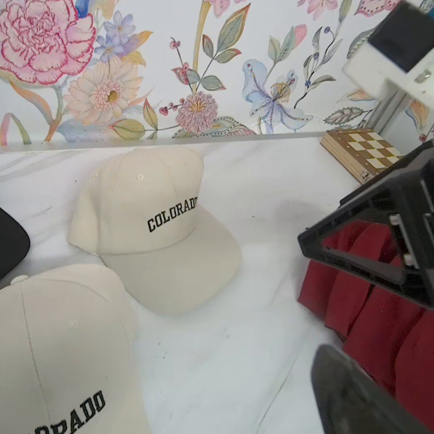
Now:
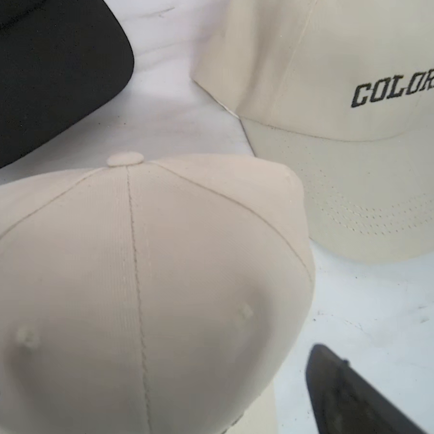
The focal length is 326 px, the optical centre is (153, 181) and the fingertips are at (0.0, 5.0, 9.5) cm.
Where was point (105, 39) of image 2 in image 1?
[10, 234]
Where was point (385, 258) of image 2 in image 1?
[192, 305]
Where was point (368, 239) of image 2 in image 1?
[181, 298]
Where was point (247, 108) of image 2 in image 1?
[101, 248]
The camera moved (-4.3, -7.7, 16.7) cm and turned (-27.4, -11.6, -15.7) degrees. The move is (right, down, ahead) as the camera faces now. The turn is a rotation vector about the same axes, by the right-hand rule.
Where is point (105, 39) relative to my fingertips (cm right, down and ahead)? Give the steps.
In image 1: (10, 234)
Lens distortion: small
Corrected for the turn = (10, 234) rotated by (27.4, 11.6, 15.7) degrees = (90, 45)
Disparity in x = 90 − 105 = -15 px
Pixels from centre = 90 − 153 = -63 px
Depth = (focal length × move right − pixels from centre × move ahead) ÷ disparity = (326 × (-4.3) − (-63) × 16.7) ÷ (-15) = (-1401.8 − (-1052.1)) ÷ (-15) = -349.7 ÷ (-15) = 23.3 cm
Right of the camera ≈ -3.4 cm
Down from the camera ≈ -9.5 cm
Offset = (right, down, depth) − fingertips = (-3.4, -9.5, 23.3) − (0.0, 5.0, 9.5) = (-3.4, -14.5, 13.8) cm
Between the fingers? no
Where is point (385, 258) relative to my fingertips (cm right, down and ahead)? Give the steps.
In image 1: (192, 305)
Lens distortion: small
Corrected for the turn = (192, 305) rotated by (27.4, 11.6, 15.7) degrees = (243, 161)
Disparity in x = 243 − 385 = -142 px
Pixels from centre = 243 − 153 = 90 px
Depth = (focal length × move right − pixels from centre × move ahead) ÷ disparity = (326 × (-4.3) − 90 × 16.7) ÷ (-142) = (-1401.8 − 1503) ÷ (-142) = -2904.8 ÷ (-142) = 20.5 cm
Right of the camera ≈ 14.7 cm
Down from the camera ≈ 4.5 cm
Offset = (right, down, depth) − fingertips = (14.7, 4.5, 20.5) − (0.0, 5.0, 9.5) = (14.7, -0.5, 11.0) cm
Between the fingers? no
